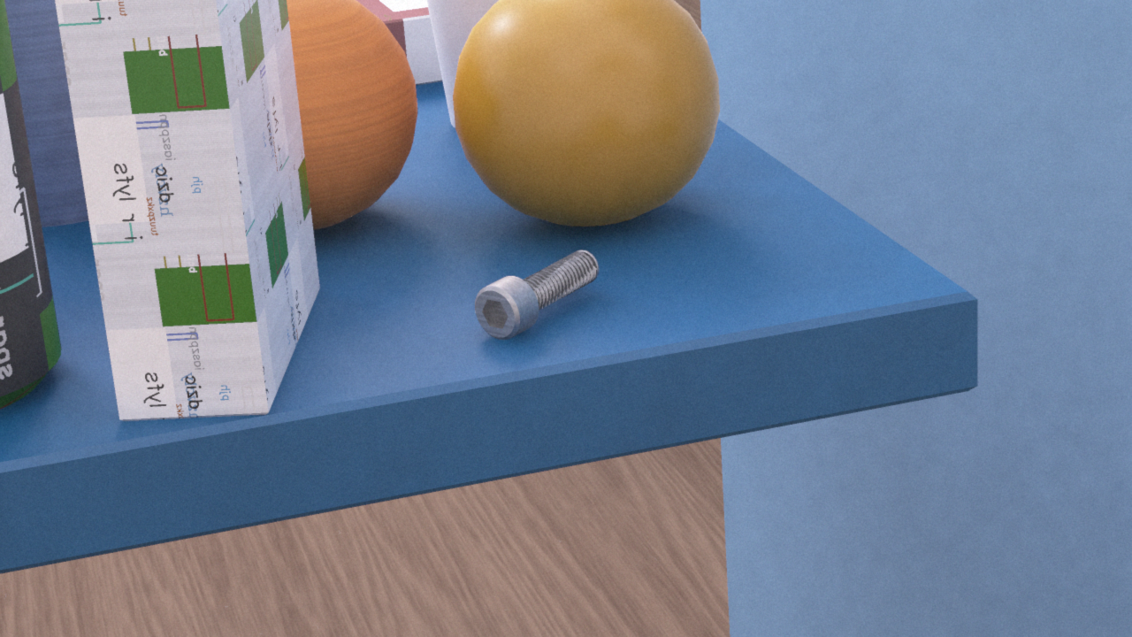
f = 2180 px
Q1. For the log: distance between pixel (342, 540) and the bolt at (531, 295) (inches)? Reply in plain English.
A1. Around 51.5in.

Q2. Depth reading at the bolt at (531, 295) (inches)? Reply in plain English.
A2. Approximately 23.2in.

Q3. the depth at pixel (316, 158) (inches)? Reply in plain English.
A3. 25.7in.

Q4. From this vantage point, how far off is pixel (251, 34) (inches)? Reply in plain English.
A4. 21.9in.

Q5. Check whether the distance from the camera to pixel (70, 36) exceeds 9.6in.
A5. yes

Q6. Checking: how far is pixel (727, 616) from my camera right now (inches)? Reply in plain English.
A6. 66.8in from the camera.

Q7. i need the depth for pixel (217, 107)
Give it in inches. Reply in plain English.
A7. 20.6in or so.

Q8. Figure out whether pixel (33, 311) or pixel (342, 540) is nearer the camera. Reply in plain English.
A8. Pixel (33, 311) is the nearer one.

